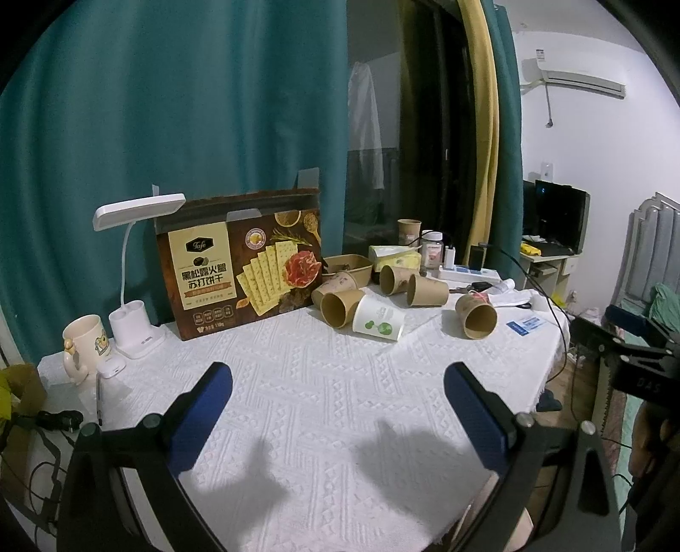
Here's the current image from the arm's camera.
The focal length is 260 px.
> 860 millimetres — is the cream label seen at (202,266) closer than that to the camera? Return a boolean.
True
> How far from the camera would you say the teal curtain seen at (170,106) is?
345 millimetres.
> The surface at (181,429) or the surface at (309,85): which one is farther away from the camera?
The surface at (309,85).
